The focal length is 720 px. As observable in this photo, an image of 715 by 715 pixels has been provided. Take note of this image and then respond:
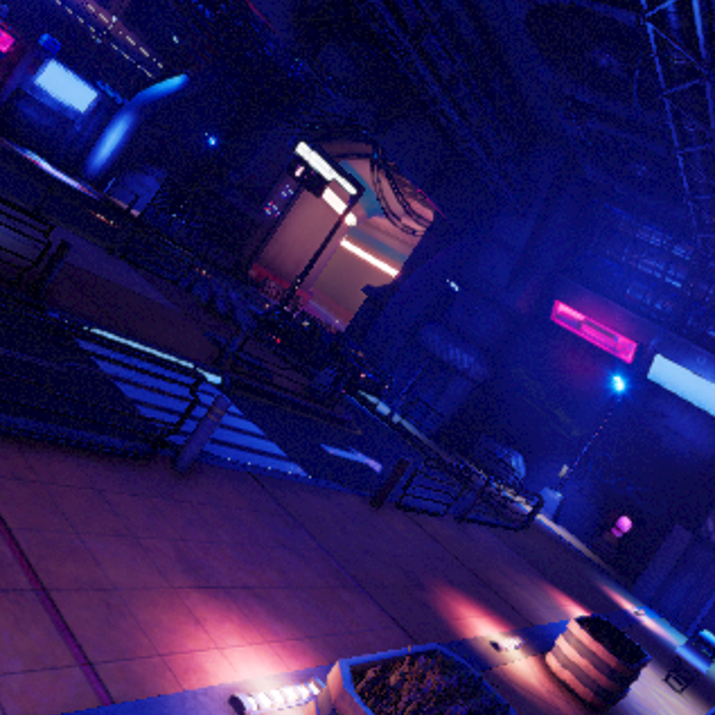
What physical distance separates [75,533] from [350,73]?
20564 millimetres

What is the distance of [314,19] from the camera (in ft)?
69.3

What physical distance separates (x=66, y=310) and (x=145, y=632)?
820cm

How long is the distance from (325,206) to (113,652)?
47582mm

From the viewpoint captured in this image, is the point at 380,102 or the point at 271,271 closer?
the point at 380,102

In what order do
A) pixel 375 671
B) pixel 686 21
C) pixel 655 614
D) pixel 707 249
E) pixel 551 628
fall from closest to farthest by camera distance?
pixel 375 671 < pixel 686 21 < pixel 551 628 < pixel 707 249 < pixel 655 614

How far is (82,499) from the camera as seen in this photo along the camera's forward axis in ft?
22.6

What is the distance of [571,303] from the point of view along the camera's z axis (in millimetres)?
31188

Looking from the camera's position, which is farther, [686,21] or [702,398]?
[702,398]

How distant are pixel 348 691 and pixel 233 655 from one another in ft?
5.13

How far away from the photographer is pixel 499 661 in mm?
10370

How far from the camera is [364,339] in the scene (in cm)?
3258

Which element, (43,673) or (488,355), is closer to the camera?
(43,673)

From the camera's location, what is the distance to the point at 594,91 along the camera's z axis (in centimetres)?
2039

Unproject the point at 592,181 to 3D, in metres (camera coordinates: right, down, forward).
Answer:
(9.33, -7.17, 28.86)

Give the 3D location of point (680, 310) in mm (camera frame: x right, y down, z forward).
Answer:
(12597, -2018, 28991)

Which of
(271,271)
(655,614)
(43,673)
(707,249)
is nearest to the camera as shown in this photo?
(43,673)

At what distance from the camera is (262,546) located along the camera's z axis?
28.5 ft

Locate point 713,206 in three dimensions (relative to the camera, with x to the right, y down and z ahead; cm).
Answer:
(915, -399, 1883)

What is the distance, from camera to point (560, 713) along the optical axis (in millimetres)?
10130

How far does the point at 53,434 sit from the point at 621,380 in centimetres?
2455

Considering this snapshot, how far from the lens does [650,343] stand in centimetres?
2930

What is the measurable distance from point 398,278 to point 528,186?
370 inches
